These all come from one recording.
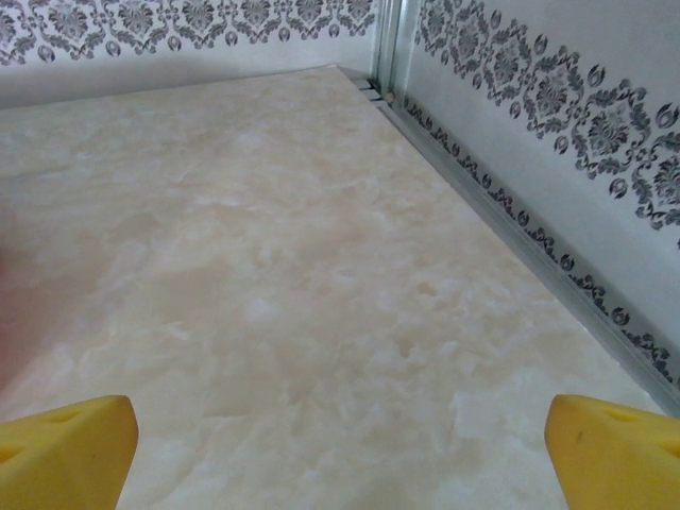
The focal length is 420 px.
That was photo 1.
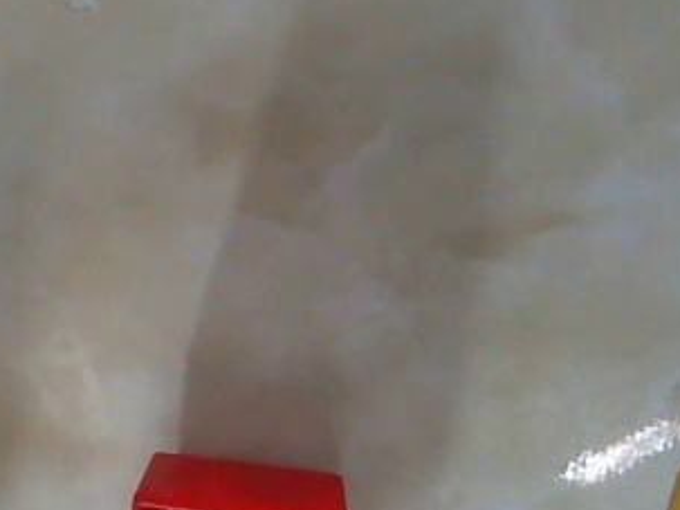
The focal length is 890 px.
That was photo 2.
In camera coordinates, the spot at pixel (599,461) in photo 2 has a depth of 16 centimetres.
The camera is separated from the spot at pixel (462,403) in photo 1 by 23 centimetres.
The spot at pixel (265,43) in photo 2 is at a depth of 14 centimetres.
